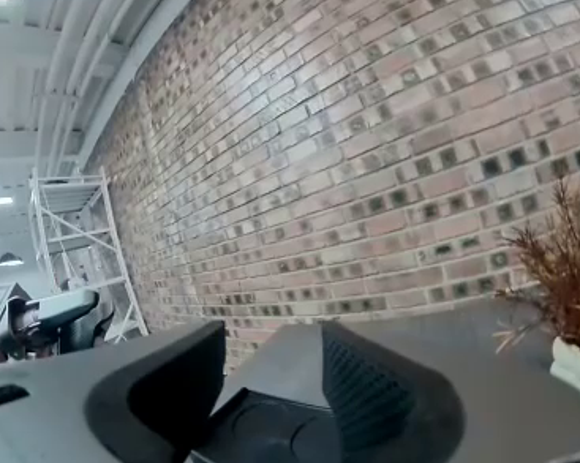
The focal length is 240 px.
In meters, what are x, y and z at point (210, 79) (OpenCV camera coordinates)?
(-0.347, -0.676, 0.900)

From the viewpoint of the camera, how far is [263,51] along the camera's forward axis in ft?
2.437

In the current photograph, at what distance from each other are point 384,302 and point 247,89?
0.906 meters

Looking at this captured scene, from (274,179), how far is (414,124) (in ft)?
1.610

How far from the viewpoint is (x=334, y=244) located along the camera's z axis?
77.5 cm

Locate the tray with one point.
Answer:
(266, 436)

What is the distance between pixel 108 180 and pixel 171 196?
3.673 feet

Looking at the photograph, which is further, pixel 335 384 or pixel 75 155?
pixel 75 155

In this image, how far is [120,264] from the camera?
1.726 meters

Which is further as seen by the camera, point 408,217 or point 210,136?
point 210,136

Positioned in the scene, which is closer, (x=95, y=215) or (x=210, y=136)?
(x=210, y=136)

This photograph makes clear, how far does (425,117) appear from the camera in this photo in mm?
554

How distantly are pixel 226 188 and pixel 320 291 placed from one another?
558 mm

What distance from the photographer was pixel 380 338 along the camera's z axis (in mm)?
530

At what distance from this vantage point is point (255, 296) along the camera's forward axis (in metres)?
1.010

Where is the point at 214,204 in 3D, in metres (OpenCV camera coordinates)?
(-0.342, -0.119, 1.034)

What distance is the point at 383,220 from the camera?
678 mm

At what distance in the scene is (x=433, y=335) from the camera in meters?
0.464
